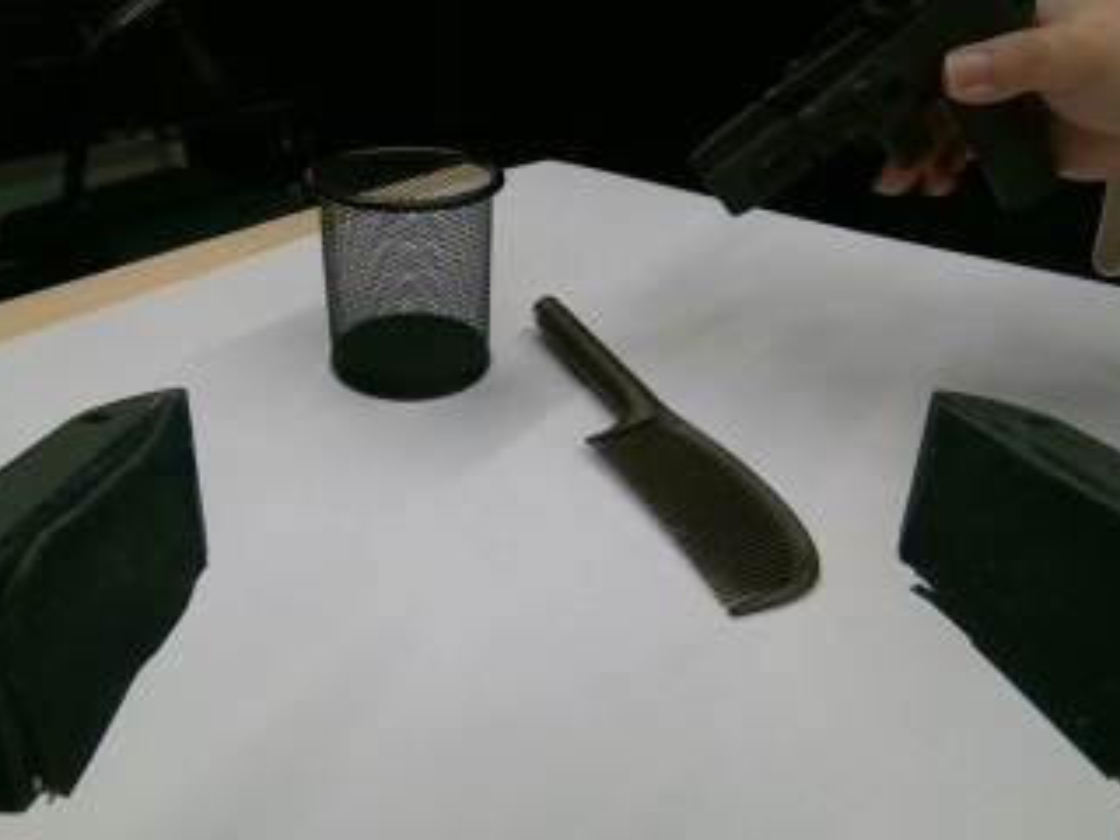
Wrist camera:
- Can I get the width of the cup?
- About 2.9 inches
- Estimate the camera's range to the cup.
- About 12.3 inches
- Along its longest axis, how long is the cup?
- About 4.9 inches
